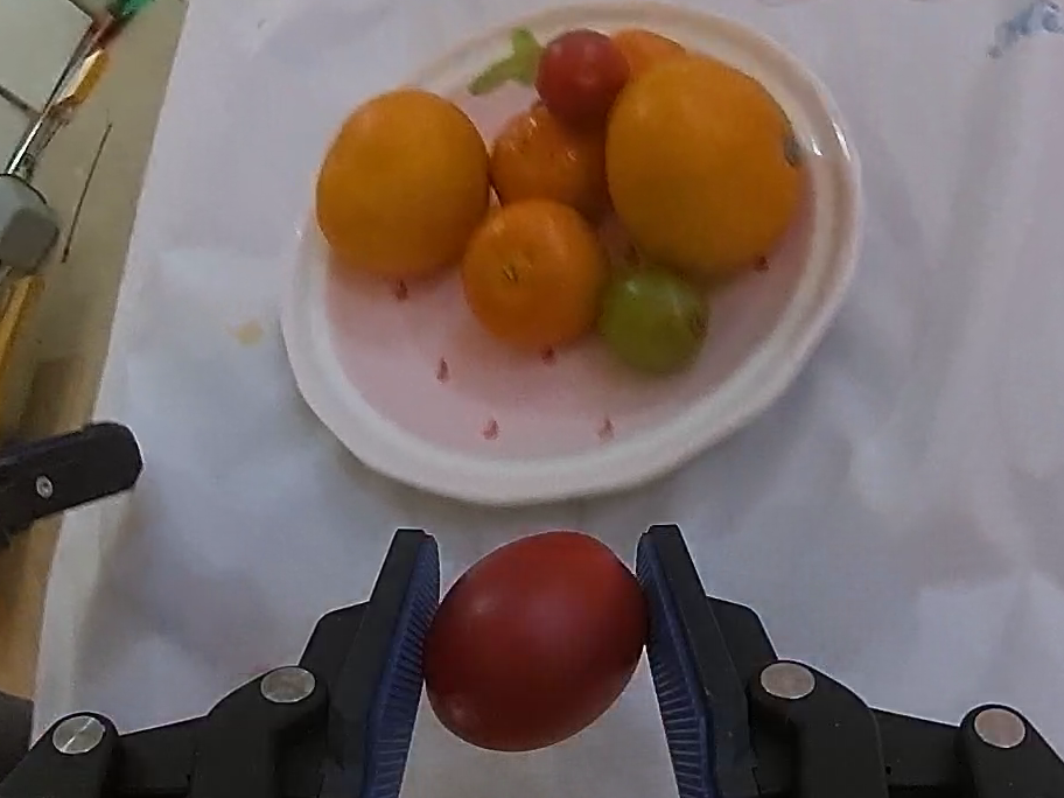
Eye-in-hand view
* **estimated depth of the green fruit at pixel (651, 320) (cm):** 20
* **the green fruit at pixel (651, 320) width across (cm):** 3
* **the red plum at pixel (537, 641) distance from the small red fruit at pixel (581, 75) (cm):** 16
* **the red plum depth estimate (cm):** 10
* **the small red fruit at pixel (581, 75) distance to camera (cm):** 20
